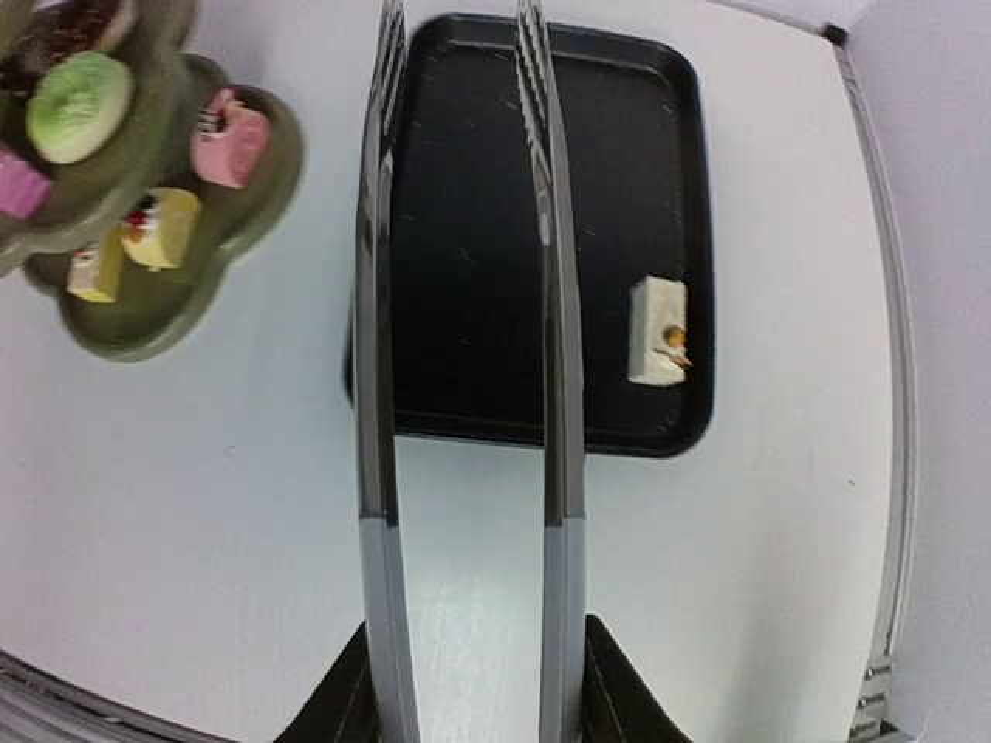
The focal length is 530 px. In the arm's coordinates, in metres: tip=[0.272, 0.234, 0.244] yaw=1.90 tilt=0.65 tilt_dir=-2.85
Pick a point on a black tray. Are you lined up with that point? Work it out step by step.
Black tray: pixel (466, 248)
Where the gripper would land, going straight down: (473, 525)
Offset right in the image ≈ -0.002 m
Offset up in the image ≈ 0.189 m
Image right, in the arm's axes = (cos(yaw), sin(yaw)) = (cos(1.90), sin(1.90)) = (-0.323, 0.946)
Image up, in the arm's axes = (-sin(yaw), cos(yaw)) = (-0.946, -0.323)
Move = offset right × image right + offset up × image up = -0.002 × (-0.323, 0.946) + 0.189 × (-0.946, -0.323) = (-0.178, -0.063) m
Target = tip + move = (0.272, 0.234) + (-0.178, -0.063) = (0.094, 0.171) m
Distance to move = √((-0.178)² + (-0.063)²) = 0.189 m
Lined up (within 0.02 m)? 0.189 ≥ 0.02, so no
